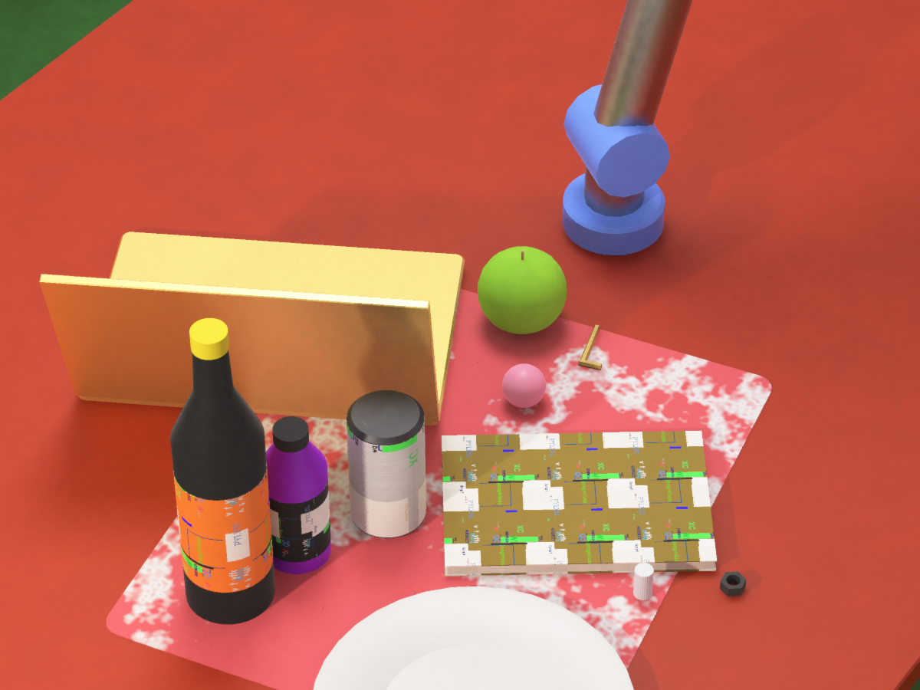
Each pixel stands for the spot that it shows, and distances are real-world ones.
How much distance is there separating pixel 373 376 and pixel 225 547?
9.66 inches

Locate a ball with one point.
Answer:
(524, 386)

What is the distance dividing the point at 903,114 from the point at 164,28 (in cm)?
77.2

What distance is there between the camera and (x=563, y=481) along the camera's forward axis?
2.579 m

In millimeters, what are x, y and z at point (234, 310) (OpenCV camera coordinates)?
(-192, -29, 2499)

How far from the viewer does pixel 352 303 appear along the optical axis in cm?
246.8

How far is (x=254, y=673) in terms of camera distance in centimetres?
243.6

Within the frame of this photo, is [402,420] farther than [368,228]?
No

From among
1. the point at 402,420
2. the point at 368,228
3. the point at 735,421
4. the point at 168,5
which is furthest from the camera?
the point at 168,5

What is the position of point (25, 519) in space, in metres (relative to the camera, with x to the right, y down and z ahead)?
(-0.379, 0.152, 2.566)

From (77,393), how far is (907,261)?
0.797 m

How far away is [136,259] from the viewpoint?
279.7cm

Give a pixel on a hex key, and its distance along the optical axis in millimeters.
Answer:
[588, 350], 2711 millimeters

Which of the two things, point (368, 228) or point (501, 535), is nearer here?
point (501, 535)

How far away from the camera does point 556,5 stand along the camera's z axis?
3.111 metres

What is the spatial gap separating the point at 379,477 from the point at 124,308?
0.262 m

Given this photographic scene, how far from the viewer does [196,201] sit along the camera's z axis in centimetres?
287.9

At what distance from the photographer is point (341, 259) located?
279.6 cm

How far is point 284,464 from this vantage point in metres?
2.443
